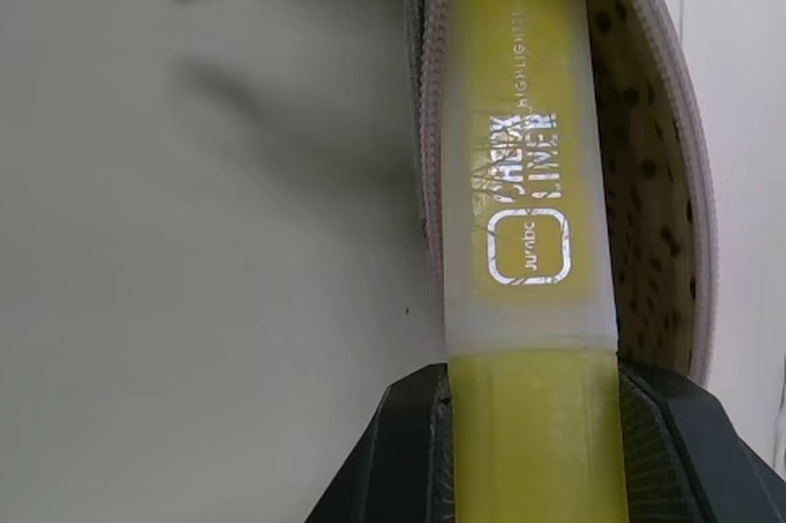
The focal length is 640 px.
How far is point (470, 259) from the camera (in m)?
0.095
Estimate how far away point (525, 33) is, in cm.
10.0
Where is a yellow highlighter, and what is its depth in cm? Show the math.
Position in the image: (529, 292)
Edges: (444, 286), (609, 278)
Apparent size = √((609 − 444)² + (286 − 278)²) = 165 px
Real size ≈ 2.4 cm
Distance = focal length × real size / apparent size = 640 × 2.4 / 165 = 9.3 cm
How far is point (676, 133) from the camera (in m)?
0.106
